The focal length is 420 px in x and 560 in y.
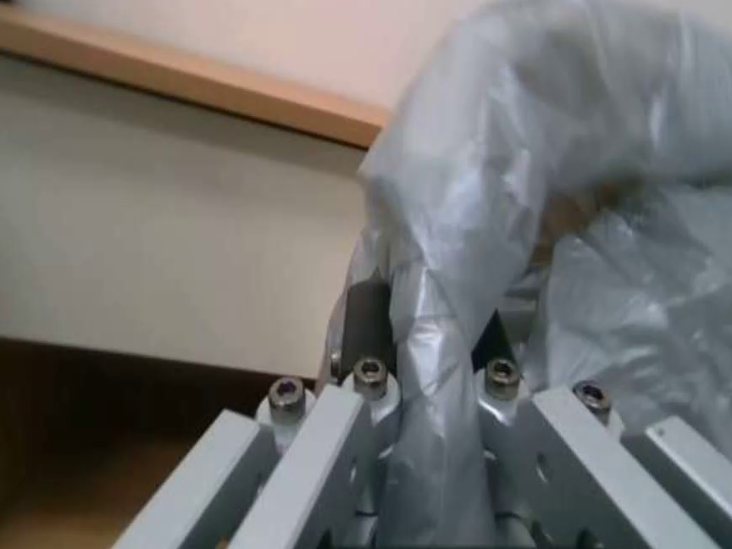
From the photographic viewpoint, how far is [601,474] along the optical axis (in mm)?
69

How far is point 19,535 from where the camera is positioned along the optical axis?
416mm

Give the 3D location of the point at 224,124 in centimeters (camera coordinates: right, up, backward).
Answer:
(-9.4, 7.5, -27.5)

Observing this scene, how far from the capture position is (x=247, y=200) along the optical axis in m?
0.291

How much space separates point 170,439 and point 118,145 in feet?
1.250

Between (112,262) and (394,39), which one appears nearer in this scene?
(112,262)

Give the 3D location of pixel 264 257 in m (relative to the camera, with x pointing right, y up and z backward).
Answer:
(-0.074, 0.009, -0.304)

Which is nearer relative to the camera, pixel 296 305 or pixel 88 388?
pixel 296 305

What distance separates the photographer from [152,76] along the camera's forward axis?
9.81 inches

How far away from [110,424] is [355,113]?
49.5cm

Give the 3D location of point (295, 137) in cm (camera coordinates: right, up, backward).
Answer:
(-4.8, 7.0, -28.2)

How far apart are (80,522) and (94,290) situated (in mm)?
261

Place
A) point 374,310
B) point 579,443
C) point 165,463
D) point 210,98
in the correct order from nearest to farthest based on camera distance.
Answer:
point 579,443, point 374,310, point 210,98, point 165,463

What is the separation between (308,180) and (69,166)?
15.6 cm

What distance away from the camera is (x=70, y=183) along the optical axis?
276 millimetres

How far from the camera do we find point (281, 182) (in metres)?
0.291

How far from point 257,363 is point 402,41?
0.424 m

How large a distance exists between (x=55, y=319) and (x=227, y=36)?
372mm

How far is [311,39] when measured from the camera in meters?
0.569

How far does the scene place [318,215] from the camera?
300 millimetres

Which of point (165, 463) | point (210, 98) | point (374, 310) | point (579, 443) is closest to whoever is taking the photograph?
point (579, 443)

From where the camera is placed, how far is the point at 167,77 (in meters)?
0.250
